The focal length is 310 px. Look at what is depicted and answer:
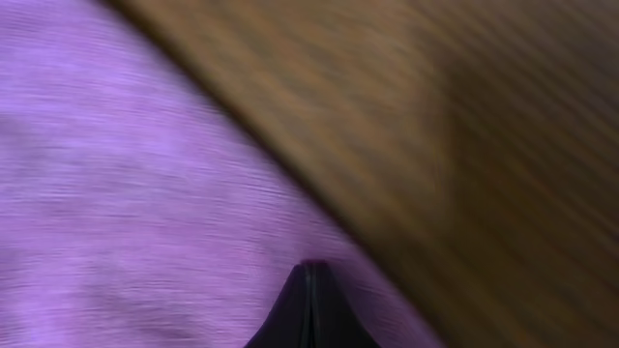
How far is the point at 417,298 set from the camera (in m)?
0.10

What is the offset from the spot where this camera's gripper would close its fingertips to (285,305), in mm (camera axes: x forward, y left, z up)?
(-28, 4, 6)

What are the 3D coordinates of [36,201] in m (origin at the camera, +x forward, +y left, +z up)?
(0.102, 0.089, -0.010)

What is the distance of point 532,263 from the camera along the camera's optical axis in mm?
101

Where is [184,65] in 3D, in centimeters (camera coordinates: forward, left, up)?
(10.5, 4.1, 3.6)

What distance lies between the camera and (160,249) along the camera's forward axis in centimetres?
10.2

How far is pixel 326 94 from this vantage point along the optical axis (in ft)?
0.35

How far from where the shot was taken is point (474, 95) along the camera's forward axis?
105 mm

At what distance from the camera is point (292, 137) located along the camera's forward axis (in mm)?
105

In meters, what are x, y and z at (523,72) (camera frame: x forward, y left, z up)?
(0.105, -0.073, 0.034)

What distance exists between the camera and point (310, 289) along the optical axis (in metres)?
0.08

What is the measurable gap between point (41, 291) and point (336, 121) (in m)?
0.11

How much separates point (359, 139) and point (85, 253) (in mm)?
98

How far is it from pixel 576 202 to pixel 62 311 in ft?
0.56

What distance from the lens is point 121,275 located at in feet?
0.33

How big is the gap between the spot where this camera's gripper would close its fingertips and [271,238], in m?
0.02

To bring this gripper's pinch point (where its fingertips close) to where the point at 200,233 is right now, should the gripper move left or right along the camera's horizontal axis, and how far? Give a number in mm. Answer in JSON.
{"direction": "left", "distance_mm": 35}

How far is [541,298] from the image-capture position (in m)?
0.10

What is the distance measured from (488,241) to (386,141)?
47 mm

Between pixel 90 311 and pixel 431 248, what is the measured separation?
0.11 meters
